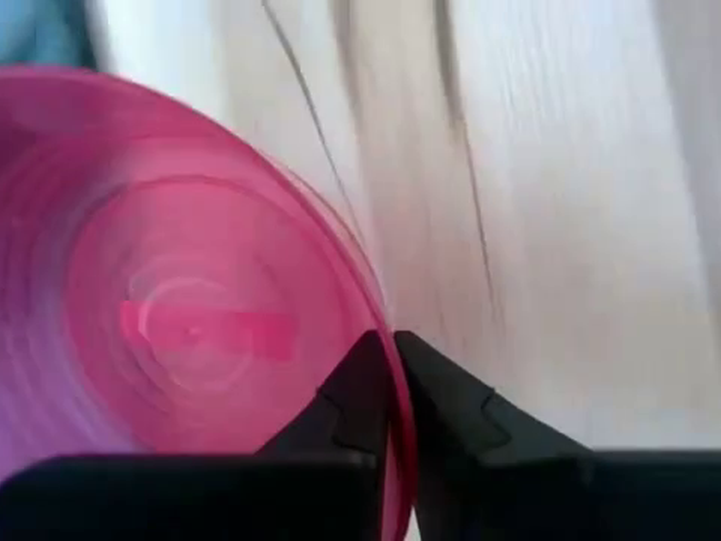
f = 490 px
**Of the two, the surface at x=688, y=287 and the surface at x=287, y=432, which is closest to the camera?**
surface at x=287, y=432

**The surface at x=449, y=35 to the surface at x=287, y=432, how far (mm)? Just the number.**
122

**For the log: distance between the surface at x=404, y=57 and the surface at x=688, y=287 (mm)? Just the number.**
99

